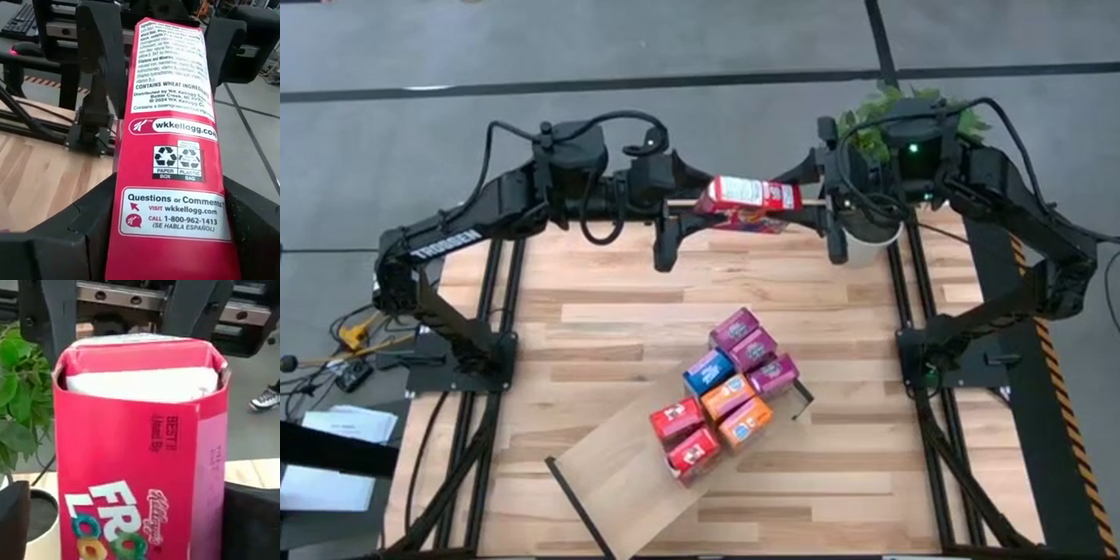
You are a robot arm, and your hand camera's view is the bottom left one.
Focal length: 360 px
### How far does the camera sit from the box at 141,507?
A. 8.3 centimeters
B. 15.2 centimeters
A. 8.3 centimeters

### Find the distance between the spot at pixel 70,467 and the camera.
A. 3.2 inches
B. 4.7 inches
A. 3.2 inches

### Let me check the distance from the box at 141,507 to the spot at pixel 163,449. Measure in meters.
0.015 meters.

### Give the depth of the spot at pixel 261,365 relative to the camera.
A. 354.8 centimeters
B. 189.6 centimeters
A. 354.8 centimeters

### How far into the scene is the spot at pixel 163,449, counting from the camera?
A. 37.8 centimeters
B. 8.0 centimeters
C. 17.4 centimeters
B. 8.0 centimeters

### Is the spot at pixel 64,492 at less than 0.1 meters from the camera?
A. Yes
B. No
A. Yes

